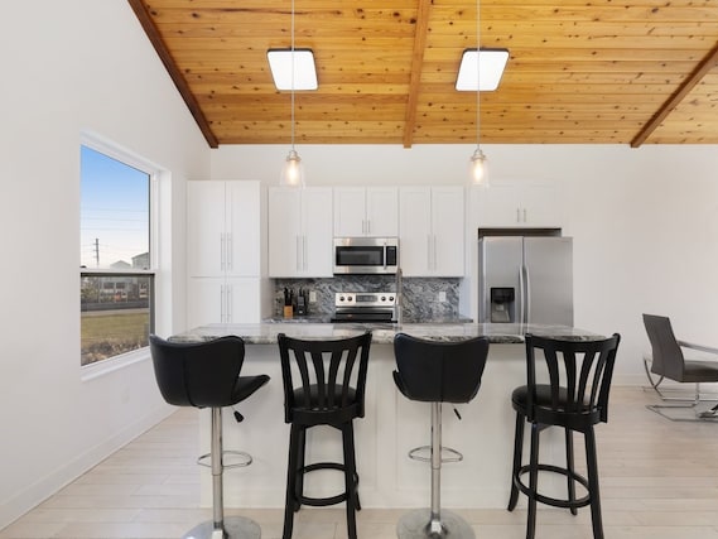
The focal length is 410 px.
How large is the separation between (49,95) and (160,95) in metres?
1.41

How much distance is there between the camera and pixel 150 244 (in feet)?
13.5

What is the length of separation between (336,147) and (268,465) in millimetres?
3678

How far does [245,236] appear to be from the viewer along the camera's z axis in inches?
171

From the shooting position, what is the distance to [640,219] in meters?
4.95

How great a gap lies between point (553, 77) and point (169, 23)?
11.9ft

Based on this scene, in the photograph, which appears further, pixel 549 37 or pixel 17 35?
pixel 549 37

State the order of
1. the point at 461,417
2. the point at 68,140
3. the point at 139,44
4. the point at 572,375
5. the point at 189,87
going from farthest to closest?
1. the point at 189,87
2. the point at 139,44
3. the point at 68,140
4. the point at 461,417
5. the point at 572,375

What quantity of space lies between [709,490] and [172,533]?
3244mm

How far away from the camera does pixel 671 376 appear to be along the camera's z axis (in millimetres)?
3852

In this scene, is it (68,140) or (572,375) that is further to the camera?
(68,140)

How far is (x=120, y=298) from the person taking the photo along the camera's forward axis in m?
3.61

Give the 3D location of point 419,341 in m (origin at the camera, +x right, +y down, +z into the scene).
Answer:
(0.28, 0.33, 1.88)

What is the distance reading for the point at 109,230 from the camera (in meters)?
3.48

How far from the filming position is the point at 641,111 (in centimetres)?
450

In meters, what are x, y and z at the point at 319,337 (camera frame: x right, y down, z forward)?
(-0.20, 0.35, 2.14)

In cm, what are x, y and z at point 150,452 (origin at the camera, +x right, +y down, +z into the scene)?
(-161, 141, 320)

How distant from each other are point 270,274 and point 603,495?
349cm

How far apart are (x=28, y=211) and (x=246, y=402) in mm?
1696

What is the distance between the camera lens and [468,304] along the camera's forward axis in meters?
4.42

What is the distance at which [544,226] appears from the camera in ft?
14.5

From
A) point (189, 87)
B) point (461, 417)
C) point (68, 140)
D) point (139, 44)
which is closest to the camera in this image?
point (461, 417)

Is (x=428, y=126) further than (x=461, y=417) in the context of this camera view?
Yes
